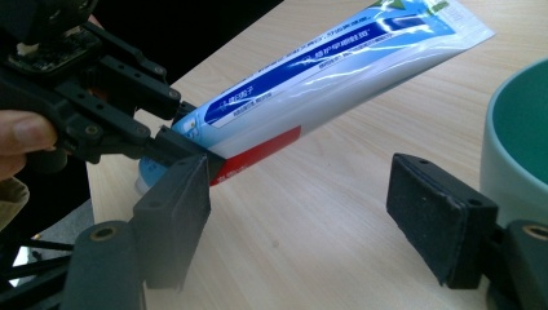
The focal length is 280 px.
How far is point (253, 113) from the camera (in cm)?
14.7
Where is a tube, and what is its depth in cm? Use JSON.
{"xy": [336, 71], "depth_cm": 13.7}
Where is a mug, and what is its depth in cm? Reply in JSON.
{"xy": [517, 129], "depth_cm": 13.5}
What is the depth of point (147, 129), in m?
0.148
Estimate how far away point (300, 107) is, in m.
0.143
